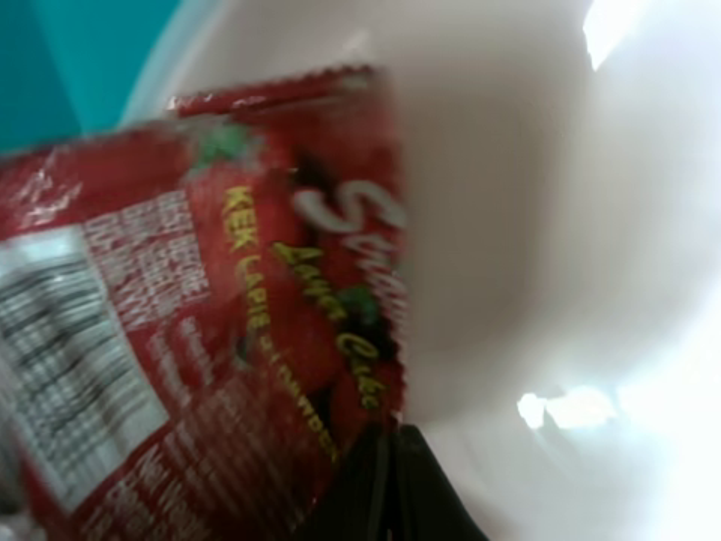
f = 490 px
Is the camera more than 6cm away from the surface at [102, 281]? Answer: yep
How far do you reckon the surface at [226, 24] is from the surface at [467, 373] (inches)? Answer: 3.3in
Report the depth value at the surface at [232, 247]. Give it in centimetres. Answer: 9.1cm
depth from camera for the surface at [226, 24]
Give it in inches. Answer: 3.6in
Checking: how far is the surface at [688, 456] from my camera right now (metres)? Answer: 0.097m
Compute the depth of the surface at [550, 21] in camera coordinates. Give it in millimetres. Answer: 74mm
